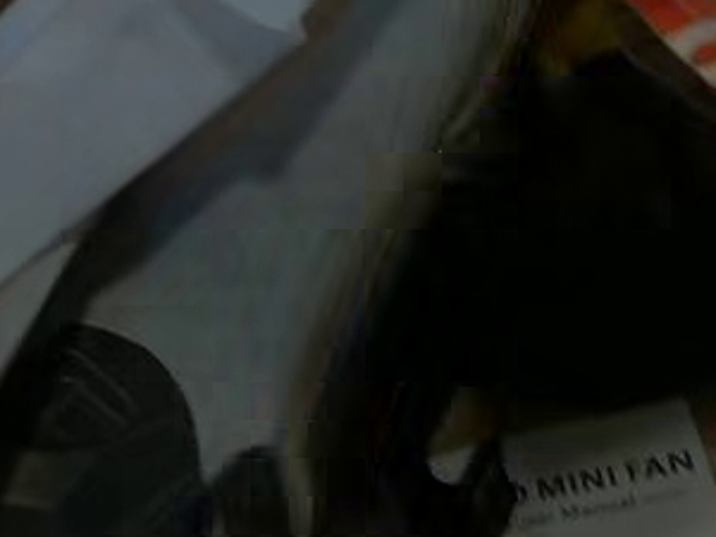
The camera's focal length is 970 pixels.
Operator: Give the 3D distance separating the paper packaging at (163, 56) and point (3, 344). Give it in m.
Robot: 0.036 m
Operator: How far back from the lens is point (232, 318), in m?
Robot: 0.115 m
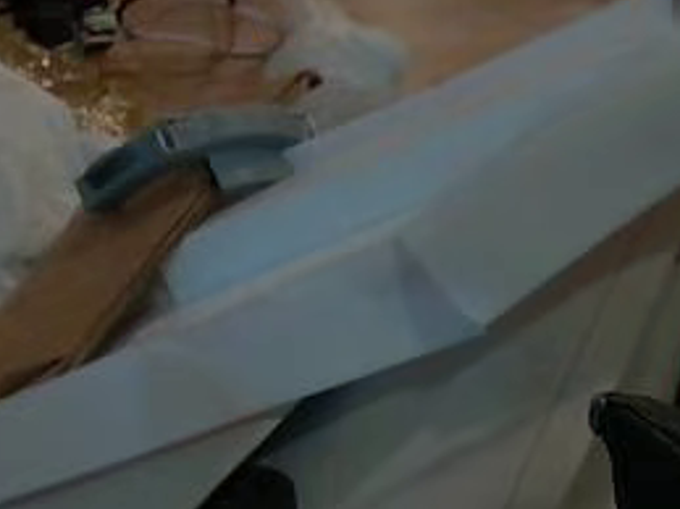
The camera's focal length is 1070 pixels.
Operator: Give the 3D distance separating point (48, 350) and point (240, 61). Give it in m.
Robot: 0.337 m
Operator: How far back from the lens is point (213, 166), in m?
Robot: 0.255 m
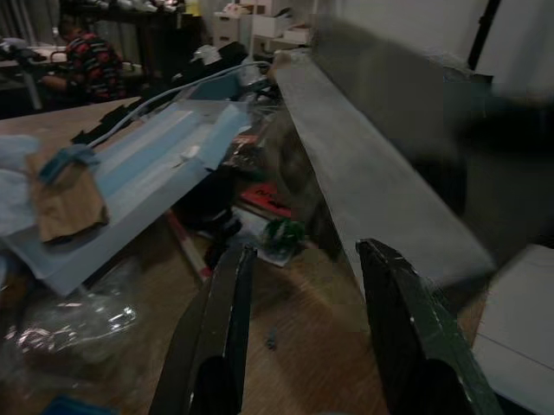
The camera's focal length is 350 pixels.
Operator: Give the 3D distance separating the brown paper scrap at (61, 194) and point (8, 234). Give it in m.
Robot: 0.049 m
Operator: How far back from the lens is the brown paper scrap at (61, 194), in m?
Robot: 0.248 m
